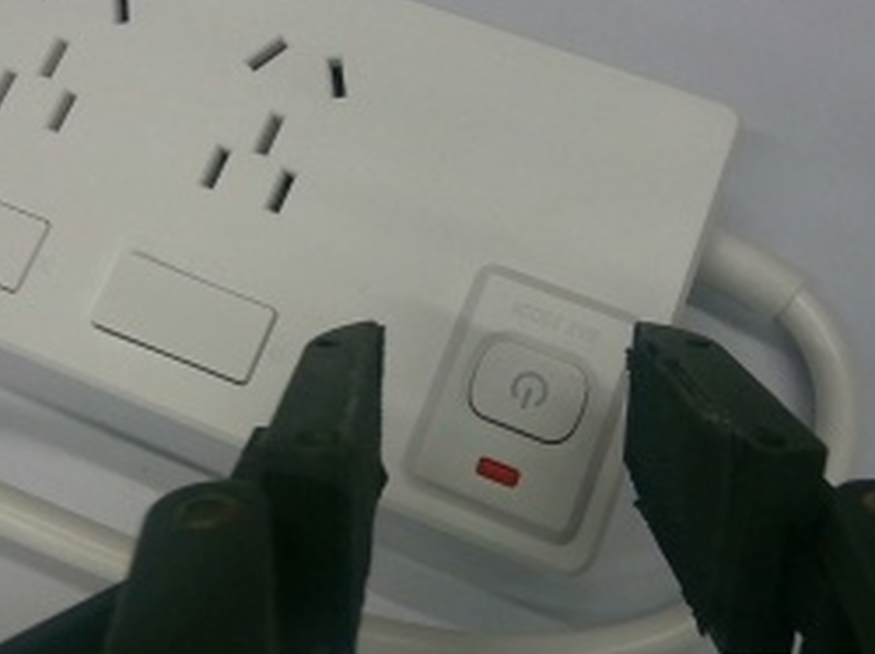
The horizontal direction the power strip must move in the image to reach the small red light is right.
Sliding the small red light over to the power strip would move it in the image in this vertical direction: up.
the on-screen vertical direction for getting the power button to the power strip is up
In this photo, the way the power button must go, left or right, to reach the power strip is left.
